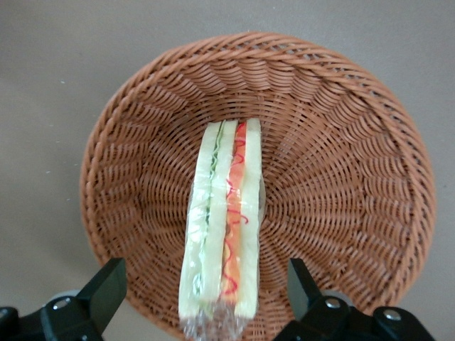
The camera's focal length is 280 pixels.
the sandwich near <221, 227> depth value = 18.0 centimetres
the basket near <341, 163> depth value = 24.8 centimetres
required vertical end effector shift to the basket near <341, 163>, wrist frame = Up 4.8 centimetres
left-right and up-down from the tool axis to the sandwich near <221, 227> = Right 0.7 centimetres, up 1.5 centimetres
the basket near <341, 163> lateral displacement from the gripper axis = Right 11.4 centimetres
